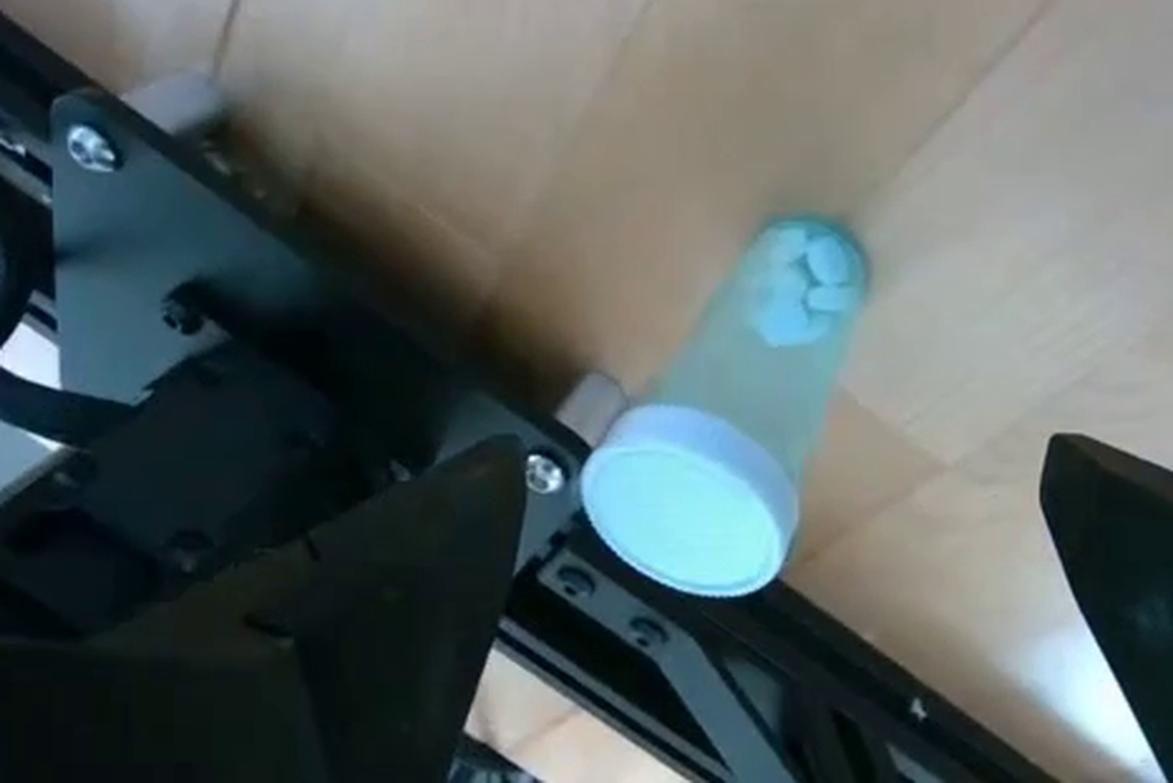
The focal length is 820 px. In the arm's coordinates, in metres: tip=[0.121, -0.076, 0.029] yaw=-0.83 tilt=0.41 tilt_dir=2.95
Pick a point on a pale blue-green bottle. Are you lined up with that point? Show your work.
Pale blue-green bottle: pixel (723, 444)
Where the gripper would land: (779, 480)
Gap right in the picture ≈ -0.005 m
Gap up in the picture ≈ 0.013 m
Picture right, in the arm's axes = (cos(yaw), sin(yaw)) = (cos(-0.83), sin(-0.83)) = (0.675, -0.738)
Picture up, in the arm's axes = (-sin(yaw), cos(yaw)) = (0.738, 0.675)
Move = gap right * picture right + gap up * picture up = -0.005 * (0.675, -0.738) + 0.013 * (0.738, 0.675) = (0.006, 0.012) m
New position = tip + move = (0.121, -0.076) + (0.006, 0.012) = (0.127, -0.064) m
Distance to move = sqrt(0.006^2 + 0.012^2) = 0.013 m
Lined up (within 0.02 m)? 0.013 < 0.02, so yes
